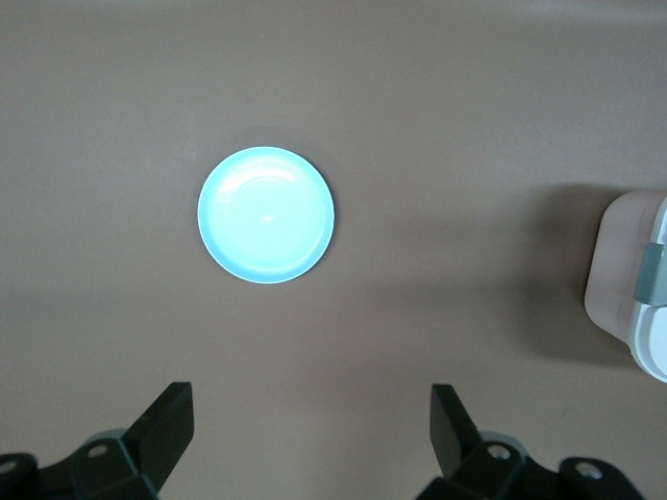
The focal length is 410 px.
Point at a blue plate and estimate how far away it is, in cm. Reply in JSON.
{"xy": [265, 215], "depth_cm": 55.8}
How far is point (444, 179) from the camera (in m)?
0.555
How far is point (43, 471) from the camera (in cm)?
10.5
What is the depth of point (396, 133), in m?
0.547
